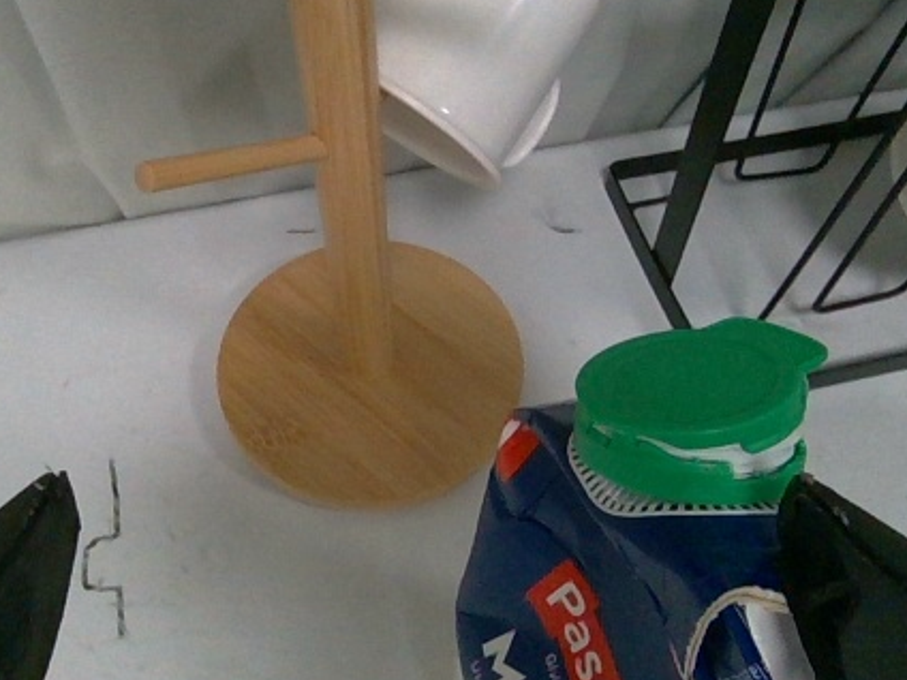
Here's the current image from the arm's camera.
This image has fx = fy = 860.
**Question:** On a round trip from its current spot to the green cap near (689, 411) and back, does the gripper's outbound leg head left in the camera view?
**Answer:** No.

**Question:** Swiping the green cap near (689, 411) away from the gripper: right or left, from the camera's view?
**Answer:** Right.

